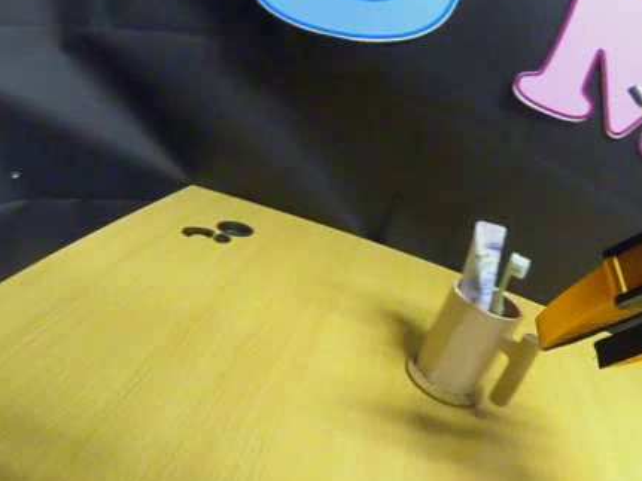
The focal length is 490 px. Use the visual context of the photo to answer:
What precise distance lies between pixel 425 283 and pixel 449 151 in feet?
0.733

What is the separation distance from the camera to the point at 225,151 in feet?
2.388

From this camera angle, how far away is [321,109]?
2.199 feet

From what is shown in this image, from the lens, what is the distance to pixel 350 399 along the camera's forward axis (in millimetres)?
398

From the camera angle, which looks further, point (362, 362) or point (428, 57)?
point (428, 57)

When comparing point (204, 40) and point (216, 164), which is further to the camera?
point (216, 164)

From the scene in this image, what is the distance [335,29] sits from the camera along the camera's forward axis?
0.593 m

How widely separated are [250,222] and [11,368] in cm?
45.0

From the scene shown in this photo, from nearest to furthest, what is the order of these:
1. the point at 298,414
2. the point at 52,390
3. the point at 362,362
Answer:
the point at 52,390, the point at 298,414, the point at 362,362

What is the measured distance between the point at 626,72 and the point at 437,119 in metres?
0.298

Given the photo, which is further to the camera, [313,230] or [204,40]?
[313,230]

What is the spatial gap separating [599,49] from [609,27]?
0.046m

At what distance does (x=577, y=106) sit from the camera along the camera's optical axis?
1.917 ft

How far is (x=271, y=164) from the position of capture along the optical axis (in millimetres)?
731

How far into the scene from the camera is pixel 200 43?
632 mm

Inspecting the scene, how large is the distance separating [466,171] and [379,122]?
149 millimetres

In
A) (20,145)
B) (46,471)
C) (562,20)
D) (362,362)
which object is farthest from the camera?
(20,145)

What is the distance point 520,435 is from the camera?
1.309 ft

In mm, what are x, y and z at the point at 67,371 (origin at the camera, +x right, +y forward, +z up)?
(-205, 331, -111)

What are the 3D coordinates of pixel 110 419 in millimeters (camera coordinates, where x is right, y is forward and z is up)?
(-155, 300, -142)

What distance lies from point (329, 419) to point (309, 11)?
0.567 meters

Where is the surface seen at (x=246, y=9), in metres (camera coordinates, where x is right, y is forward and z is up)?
(-0.099, 0.602, 0.378)

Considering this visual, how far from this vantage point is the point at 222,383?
1.229ft
